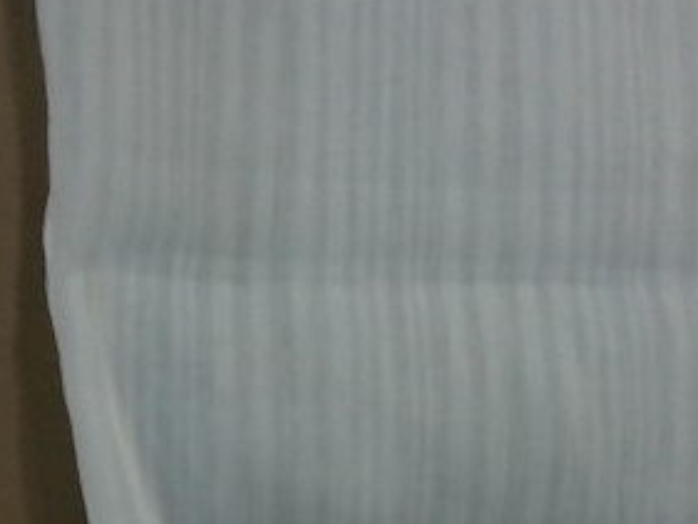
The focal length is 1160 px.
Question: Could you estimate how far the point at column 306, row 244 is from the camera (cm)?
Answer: 17.2 cm

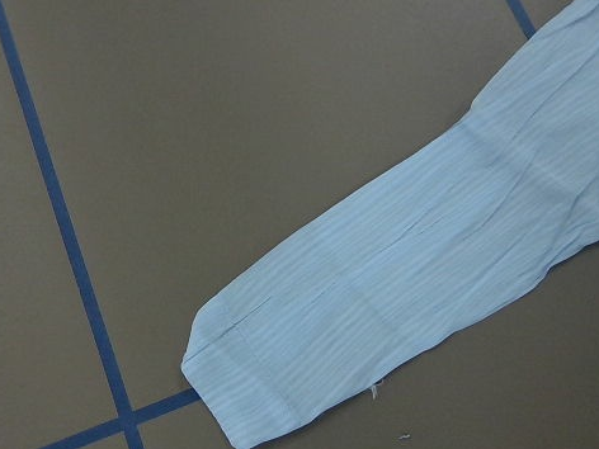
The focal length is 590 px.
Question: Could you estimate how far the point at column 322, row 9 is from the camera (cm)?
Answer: 49.1 cm

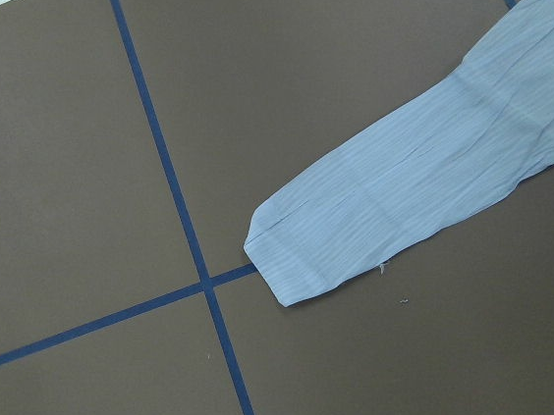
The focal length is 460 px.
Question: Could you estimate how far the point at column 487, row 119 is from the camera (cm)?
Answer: 46.8 cm

